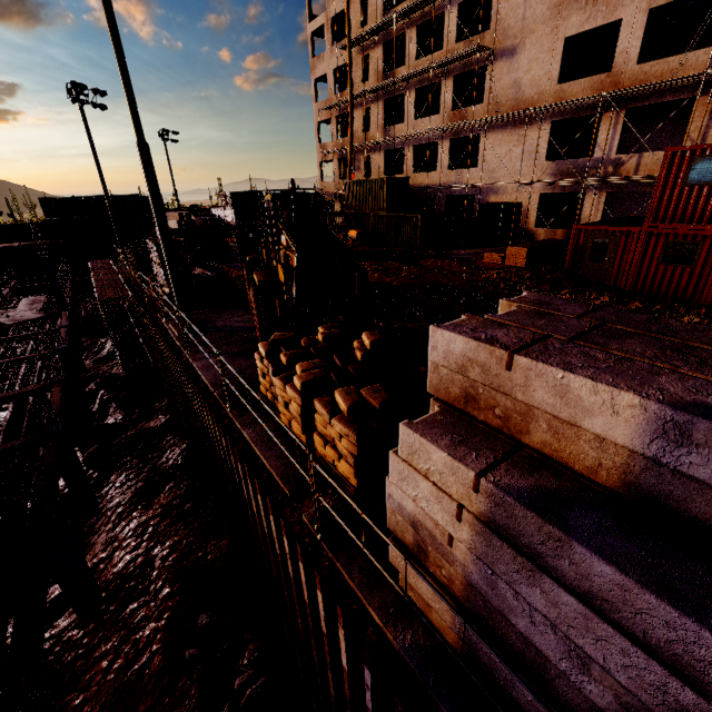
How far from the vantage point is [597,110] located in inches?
783

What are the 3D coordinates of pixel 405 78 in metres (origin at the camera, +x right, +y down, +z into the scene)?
(3.96, -22.22, 28.50)

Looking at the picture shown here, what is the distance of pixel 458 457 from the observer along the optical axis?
286 centimetres

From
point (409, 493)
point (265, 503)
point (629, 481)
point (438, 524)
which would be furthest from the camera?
point (265, 503)

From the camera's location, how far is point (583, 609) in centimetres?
219

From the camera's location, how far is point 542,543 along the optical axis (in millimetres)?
2346

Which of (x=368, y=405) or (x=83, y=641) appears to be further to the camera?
(x=83, y=641)

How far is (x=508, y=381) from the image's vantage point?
2914mm

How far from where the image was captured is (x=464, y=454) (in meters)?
2.89

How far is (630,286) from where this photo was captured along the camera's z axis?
1420cm

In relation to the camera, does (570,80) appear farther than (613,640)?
Yes

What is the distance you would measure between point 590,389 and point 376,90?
124 ft

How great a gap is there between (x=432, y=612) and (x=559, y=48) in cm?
2866

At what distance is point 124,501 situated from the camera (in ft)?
46.8

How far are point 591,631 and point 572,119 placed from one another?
1206 inches

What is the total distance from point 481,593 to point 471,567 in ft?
0.72

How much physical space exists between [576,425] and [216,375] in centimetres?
850

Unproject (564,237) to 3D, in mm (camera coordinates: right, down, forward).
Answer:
(13513, -7675, 23062)

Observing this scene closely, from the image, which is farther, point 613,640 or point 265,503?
point 265,503

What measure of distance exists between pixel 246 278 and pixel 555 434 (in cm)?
1231

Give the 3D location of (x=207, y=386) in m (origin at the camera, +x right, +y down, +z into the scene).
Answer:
(-3.74, 0.77, 8.95)

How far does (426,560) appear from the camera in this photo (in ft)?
11.7

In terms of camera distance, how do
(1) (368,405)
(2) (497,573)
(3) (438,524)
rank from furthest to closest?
(1) (368,405) > (3) (438,524) > (2) (497,573)
